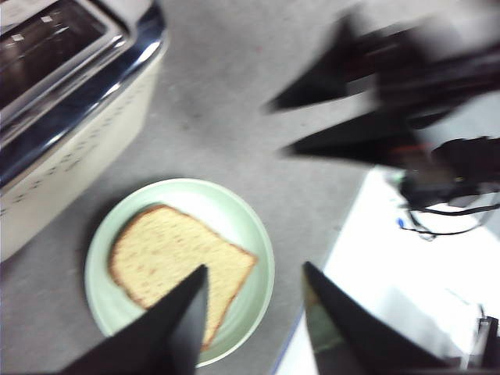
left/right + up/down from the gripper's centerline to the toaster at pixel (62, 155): left: 13.3 centimeters and up: 0.6 centimeters
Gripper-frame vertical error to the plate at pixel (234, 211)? down: 11.5 centimeters
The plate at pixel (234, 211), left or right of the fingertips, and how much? left: 2.8 centimeters
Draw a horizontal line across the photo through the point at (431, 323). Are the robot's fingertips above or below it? above
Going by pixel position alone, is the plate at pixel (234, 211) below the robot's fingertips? no
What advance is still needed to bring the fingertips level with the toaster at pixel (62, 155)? 13.0 centimeters
